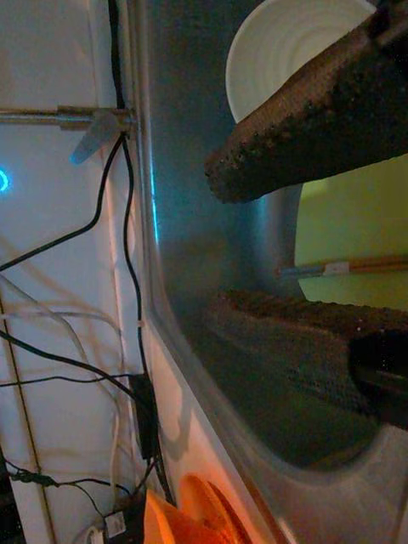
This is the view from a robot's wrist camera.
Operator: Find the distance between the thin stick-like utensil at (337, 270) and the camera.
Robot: 36.1 centimeters
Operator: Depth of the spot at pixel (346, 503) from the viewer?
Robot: 15.5 centimeters
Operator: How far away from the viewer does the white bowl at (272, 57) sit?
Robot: 32.5 centimeters
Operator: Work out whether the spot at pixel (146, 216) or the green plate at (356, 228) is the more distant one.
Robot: the spot at pixel (146, 216)
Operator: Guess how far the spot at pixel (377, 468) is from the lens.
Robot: 13.1 centimeters
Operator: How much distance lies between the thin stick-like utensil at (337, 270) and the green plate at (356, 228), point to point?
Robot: 5.1 centimeters
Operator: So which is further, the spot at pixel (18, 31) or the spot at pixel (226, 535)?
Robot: the spot at pixel (18, 31)
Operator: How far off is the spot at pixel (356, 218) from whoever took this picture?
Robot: 32.6 centimeters
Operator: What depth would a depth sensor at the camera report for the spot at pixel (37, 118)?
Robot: 40.3 centimeters
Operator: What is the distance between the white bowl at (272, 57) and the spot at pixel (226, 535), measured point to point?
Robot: 43.7 centimeters
